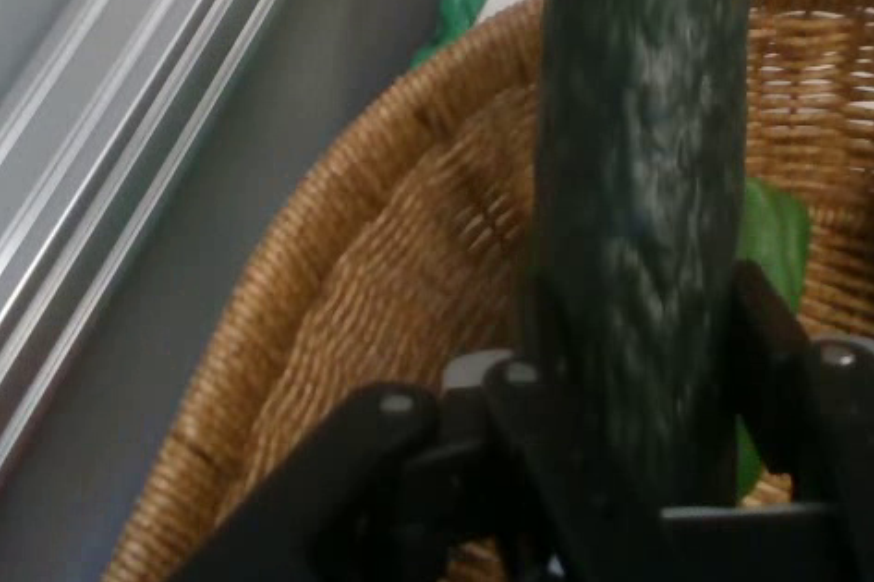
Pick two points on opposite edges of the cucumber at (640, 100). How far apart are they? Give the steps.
Physical span ~ 3.0 cm
Opposite edges: (539, 95), (746, 106)
Apparent span = sqrt((746 - 539)**2 + (106 - 95)**2) = 207 px
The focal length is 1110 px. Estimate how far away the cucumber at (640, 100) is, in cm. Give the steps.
Distance from the camera = focal length * physical span / apparent span = 1110 * 3.0 / 207 = 16.1 cm
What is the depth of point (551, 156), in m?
0.164
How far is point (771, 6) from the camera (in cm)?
28.4
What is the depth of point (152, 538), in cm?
23.0
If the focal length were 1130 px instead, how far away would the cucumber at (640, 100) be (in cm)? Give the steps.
Distance from the camera = focal length * physical span / apparent span = 1130 * 3.0 / 207 = 16.4 cm
